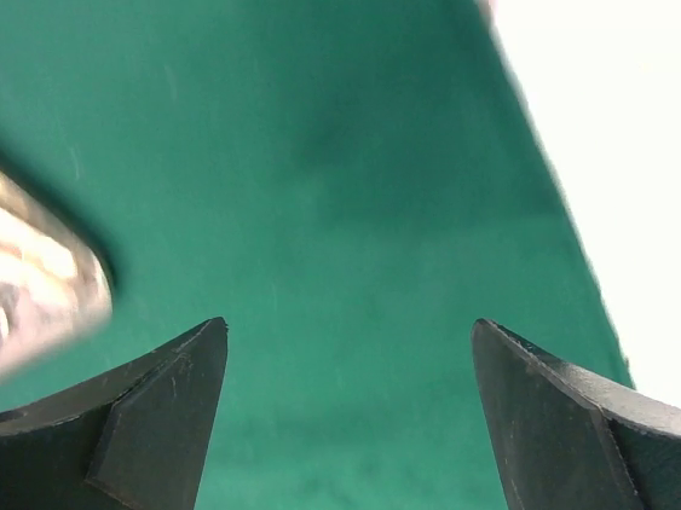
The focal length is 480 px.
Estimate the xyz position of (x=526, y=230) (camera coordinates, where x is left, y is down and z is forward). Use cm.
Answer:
(-6.8, -0.9, 17.2)

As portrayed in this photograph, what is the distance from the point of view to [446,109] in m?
0.149

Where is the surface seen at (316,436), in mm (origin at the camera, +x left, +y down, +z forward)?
(14, 109, 280)

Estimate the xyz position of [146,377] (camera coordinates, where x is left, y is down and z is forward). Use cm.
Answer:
(3.9, 2.5, 9.6)

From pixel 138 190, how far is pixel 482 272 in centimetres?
13.7

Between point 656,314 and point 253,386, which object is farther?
point 253,386

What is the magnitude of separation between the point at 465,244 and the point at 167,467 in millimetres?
125

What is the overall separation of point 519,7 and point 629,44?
3.3 cm

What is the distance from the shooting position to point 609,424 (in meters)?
0.069

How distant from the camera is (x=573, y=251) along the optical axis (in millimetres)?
175

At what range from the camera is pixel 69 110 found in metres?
0.167

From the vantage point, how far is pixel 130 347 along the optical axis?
0.248 metres

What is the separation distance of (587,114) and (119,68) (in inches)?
5.78

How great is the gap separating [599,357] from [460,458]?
0.360 ft

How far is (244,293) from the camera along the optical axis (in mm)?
210

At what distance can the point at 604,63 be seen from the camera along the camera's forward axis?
13.4cm

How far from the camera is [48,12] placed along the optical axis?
147mm

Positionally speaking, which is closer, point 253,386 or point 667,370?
point 667,370

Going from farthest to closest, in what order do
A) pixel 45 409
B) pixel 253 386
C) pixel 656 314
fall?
pixel 253 386 > pixel 656 314 > pixel 45 409

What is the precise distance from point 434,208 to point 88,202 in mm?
135

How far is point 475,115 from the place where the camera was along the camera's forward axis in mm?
148

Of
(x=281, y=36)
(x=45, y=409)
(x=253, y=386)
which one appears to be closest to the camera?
(x=45, y=409)

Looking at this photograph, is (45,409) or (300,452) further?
(300,452)
